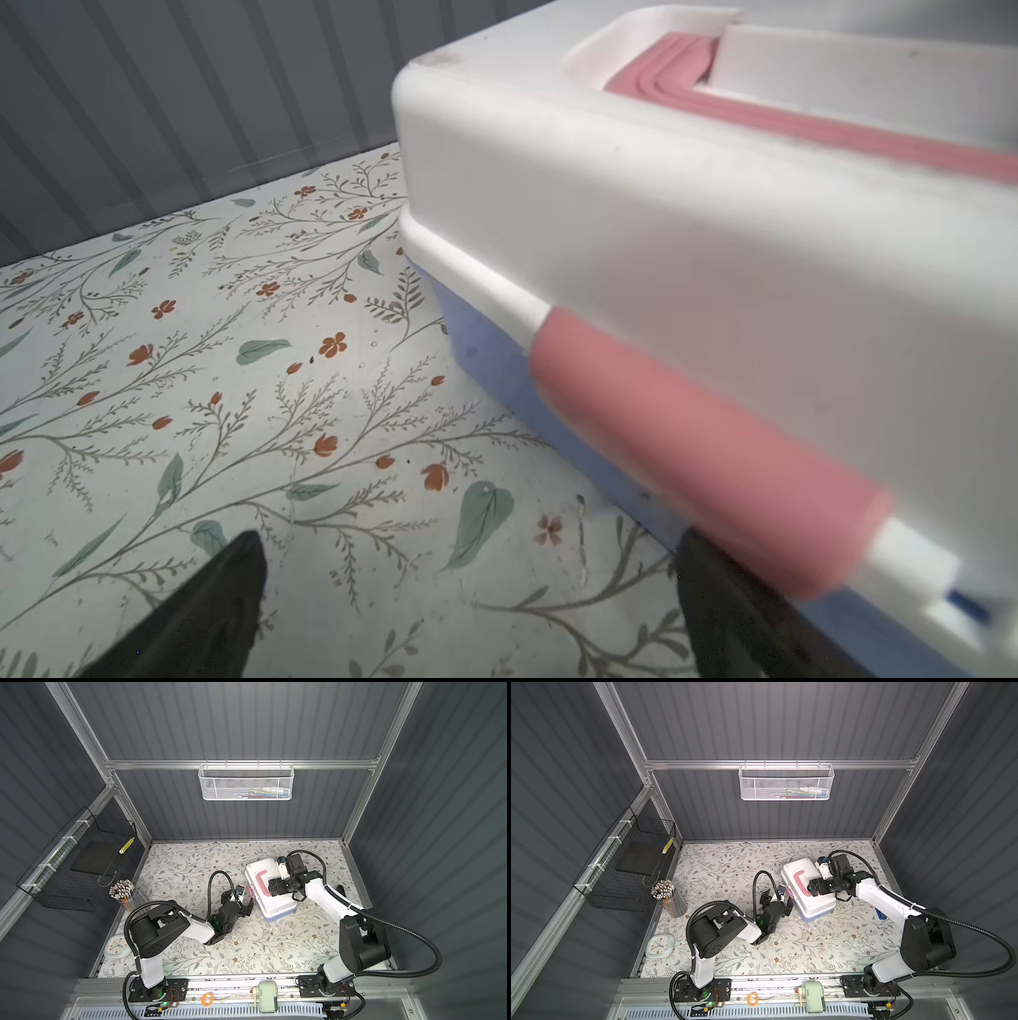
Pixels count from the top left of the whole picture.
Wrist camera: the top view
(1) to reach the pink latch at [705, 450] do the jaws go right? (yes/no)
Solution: Yes
